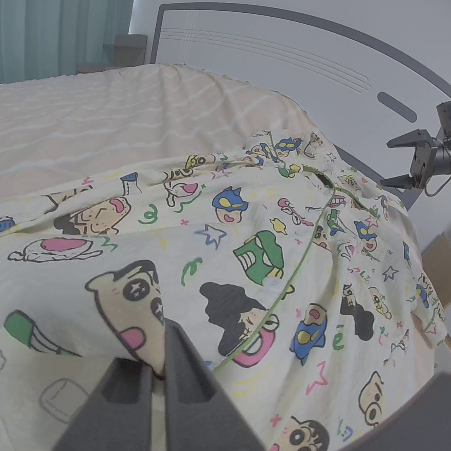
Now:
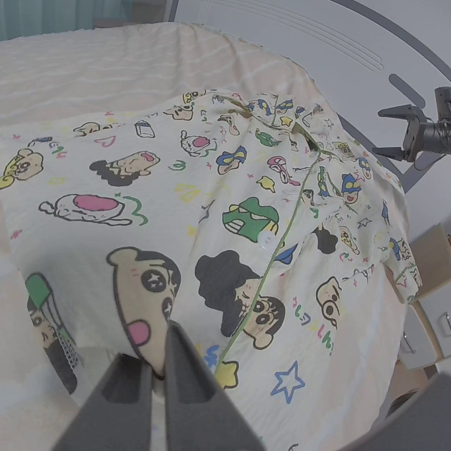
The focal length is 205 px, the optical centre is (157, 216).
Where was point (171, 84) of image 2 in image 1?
[158, 133]
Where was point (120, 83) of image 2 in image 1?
[100, 137]
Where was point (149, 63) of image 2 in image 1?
[132, 110]
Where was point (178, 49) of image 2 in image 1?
[163, 92]
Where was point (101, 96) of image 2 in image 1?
[76, 157]
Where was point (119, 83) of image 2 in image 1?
[99, 137]
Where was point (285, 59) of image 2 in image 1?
[273, 92]
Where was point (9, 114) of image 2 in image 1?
out of view
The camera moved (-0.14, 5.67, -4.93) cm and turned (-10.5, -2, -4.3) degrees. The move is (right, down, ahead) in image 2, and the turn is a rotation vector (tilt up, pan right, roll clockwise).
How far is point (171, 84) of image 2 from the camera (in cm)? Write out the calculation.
Same point in image 1: (158, 133)
Lens distortion: too large to triangulate
Depth by eye ≈ 35.8 cm
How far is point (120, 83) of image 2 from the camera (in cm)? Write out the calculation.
Same point in image 1: (100, 137)
Lens distortion: too large to triangulate
Depth by eye ≈ 33.0 cm
